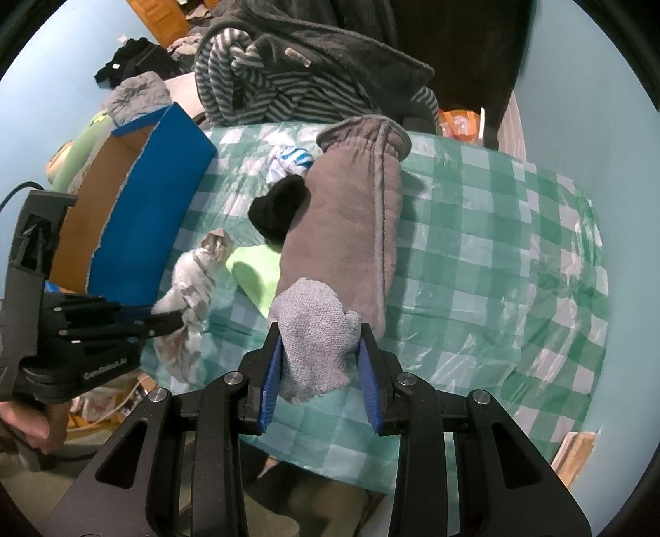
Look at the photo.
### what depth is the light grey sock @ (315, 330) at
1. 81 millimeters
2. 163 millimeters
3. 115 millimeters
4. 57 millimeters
3

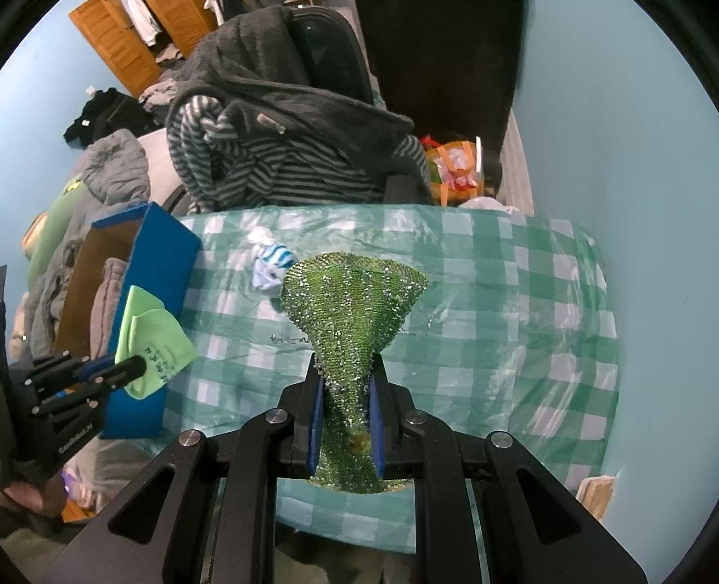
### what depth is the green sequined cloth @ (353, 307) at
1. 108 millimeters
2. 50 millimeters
1

